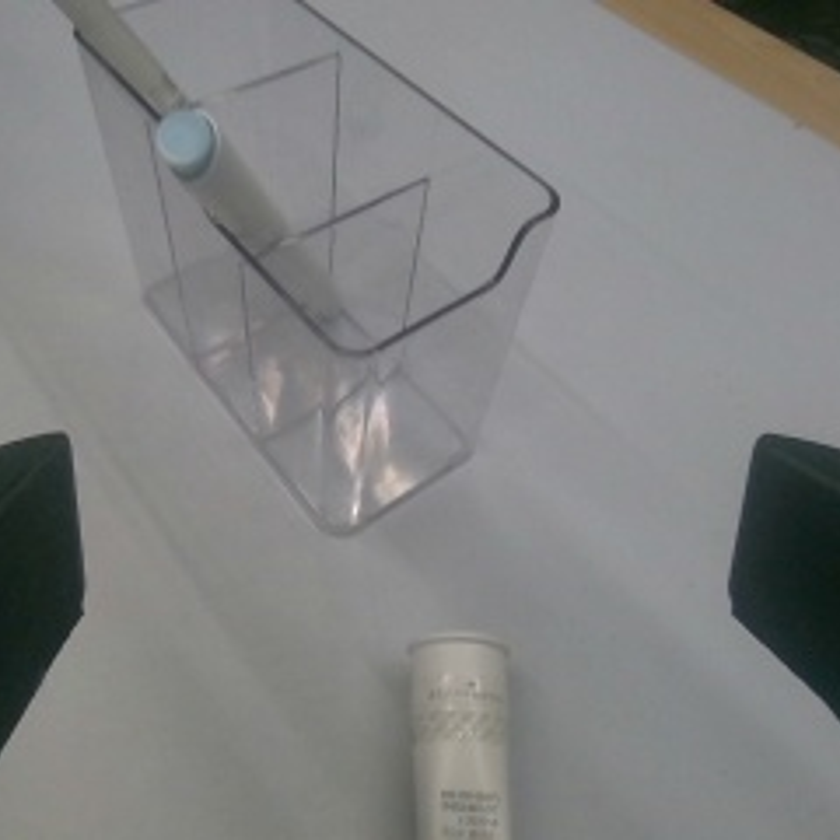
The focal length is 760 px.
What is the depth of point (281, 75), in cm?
20.2
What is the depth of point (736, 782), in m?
0.195
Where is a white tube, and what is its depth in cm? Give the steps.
Position in the image: (460, 659)
Edges: (414, 736), (505, 736)
Size in the image = 505 - 414 = 91 px
Actual size ≈ 2.1 cm
Depth = focal length × actual size / size in the image = 760 × 2.1 / 91 = 17.5 cm
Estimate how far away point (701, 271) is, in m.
0.303
